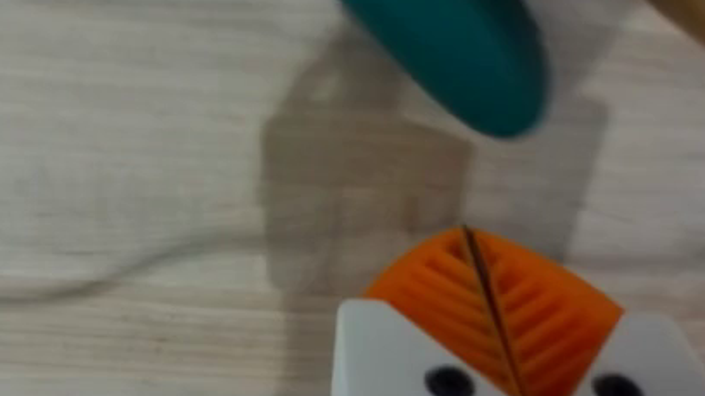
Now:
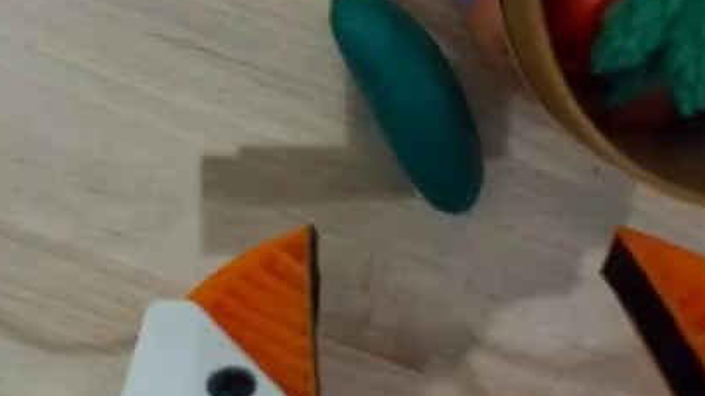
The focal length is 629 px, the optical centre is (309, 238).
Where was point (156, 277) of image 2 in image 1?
[156, 286]
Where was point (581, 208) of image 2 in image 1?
[691, 65]
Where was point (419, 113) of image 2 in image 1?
[436, 24]
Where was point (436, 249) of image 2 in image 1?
[495, 170]
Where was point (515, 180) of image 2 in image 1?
[592, 54]
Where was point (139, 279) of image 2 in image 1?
[137, 293]
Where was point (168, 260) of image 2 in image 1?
[163, 265]
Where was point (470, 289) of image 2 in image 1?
[549, 204]
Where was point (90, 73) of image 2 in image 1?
out of view
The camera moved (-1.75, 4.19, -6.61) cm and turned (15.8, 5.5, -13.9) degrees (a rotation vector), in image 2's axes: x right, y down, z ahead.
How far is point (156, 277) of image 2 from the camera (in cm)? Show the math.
In image 1: (156, 286)
Lens distortion: small
Corrected for the turn = (156, 286) rotated by (-15.8, -5.5, 13.9) degrees = (50, 421)
Disparity in y = 421 - 277 = 144 px
Pixels from centre = 421 - 238 = 183 px
Depth = (focal length × move down - pixels from centre × move ahead) / disparity = (629 × 4.19 - 183 × (-6.61)) / 144 = (2635.51 - (-1209.63)) / 144 = 3845.14 / 144 = 26.7 cm
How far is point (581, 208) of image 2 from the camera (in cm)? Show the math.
In image 1: (691, 65)
Lens distortion: small
Corrected for the turn = (691, 65) rotated by (-15.8, -5.5, 13.9) degrees = (615, 328)
Disparity in y = 328 - 208 = 120 px
Pixels from centre = 328 - 238 = 90 px
Depth = (focal length × move down - pixels from centre × move ahead) / disparity = (629 × 4.19 - 90 × (-6.61)) / 120 = (2635.51 - (-594.9)) / 120 = 3230.41 / 120 = 26.9 cm
